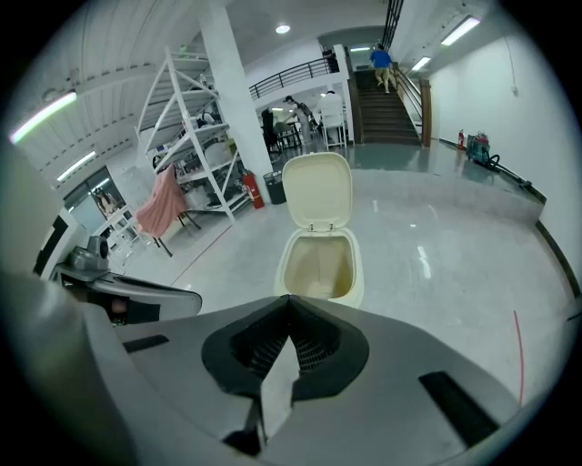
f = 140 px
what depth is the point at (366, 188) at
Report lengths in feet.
4

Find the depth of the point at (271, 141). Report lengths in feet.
9

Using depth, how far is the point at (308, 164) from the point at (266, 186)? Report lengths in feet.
4

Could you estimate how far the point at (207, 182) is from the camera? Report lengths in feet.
7

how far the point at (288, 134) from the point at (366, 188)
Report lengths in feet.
10

